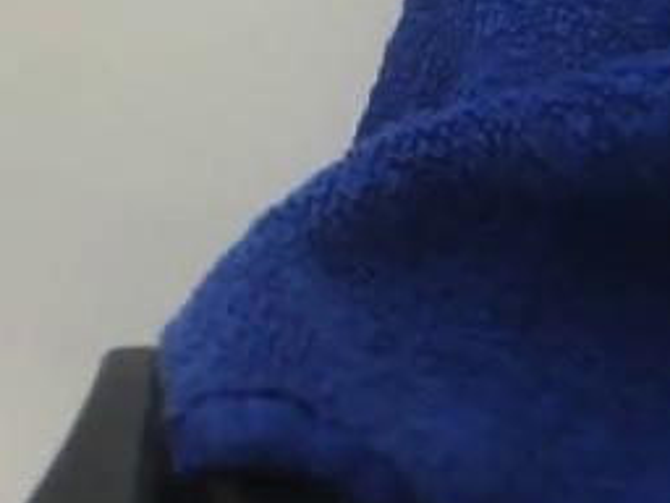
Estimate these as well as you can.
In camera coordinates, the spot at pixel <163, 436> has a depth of 9.9 centimeters.
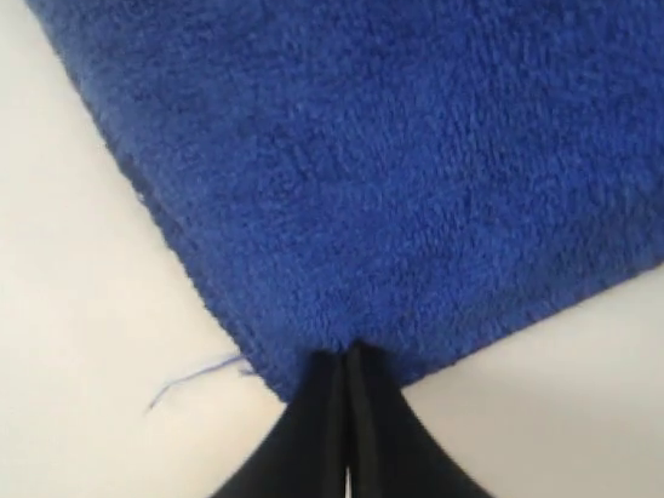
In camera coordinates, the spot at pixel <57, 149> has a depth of 10.8 centimeters.
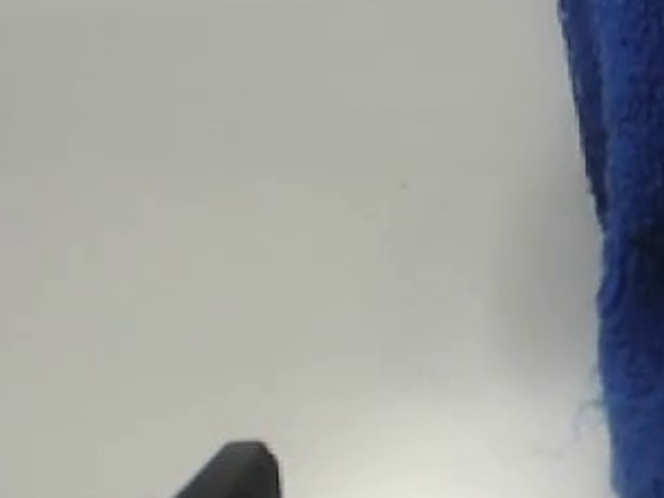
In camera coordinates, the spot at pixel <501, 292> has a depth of 16.2 centimeters.
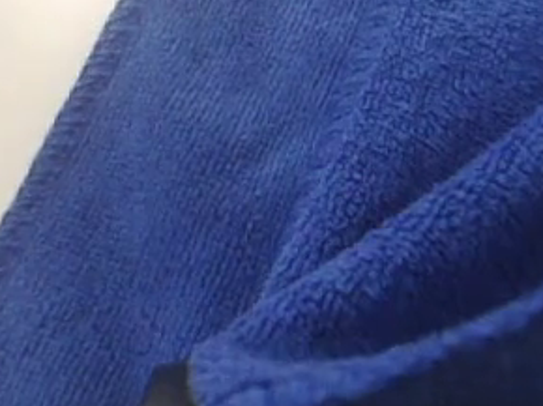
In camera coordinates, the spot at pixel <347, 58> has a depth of 16.8 centimeters.
